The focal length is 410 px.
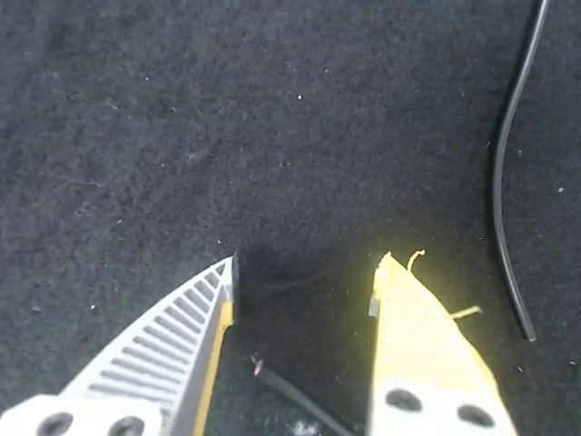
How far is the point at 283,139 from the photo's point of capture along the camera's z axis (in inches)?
4.96

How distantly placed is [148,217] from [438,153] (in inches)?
3.64

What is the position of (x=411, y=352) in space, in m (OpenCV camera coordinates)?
(0.027, 0.029, 0.085)

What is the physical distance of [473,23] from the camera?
0.429 ft

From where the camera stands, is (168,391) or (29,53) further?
(29,53)

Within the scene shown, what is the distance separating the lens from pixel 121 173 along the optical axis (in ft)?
0.400

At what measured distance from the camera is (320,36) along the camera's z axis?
0.126 meters

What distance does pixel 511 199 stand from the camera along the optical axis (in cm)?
13.6

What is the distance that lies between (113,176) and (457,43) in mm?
114

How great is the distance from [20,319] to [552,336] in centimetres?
17.0

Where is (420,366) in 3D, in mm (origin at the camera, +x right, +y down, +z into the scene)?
(27, 30, 80)

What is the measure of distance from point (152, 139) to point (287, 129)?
40mm

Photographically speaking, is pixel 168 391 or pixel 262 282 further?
pixel 262 282

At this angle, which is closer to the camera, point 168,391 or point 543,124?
point 168,391

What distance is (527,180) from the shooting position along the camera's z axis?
136 mm

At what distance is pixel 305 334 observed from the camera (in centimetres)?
13.1

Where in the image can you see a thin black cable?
(497, 182)

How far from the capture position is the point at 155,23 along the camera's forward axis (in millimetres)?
121
